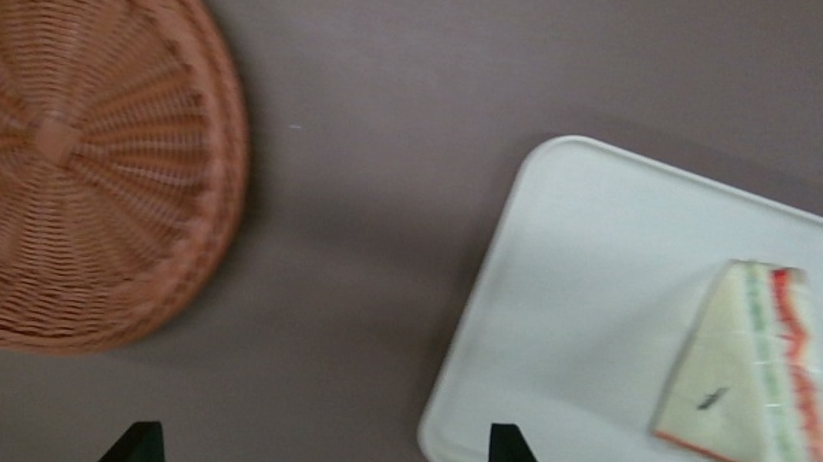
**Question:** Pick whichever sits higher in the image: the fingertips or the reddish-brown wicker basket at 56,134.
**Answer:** The reddish-brown wicker basket at 56,134 is higher in the image.

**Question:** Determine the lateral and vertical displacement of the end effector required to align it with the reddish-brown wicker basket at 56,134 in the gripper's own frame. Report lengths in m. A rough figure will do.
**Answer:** Move the gripper 0.21 m left and 0.10 m up.

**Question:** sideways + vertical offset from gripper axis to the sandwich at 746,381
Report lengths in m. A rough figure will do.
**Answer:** To line the gripper up with the sandwich at 746,381 in its own frame, it should move 0.24 m right and 0.05 m down.

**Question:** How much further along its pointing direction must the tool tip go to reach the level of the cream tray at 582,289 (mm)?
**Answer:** The cream tray at 582,289 is 227 mm ahead.

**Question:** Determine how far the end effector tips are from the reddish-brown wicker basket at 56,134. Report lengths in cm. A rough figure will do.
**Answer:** That's about 34 cm.

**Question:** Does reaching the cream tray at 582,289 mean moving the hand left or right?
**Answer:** Hmm, right.

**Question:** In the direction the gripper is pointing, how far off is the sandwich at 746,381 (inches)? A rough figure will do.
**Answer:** 6 in.

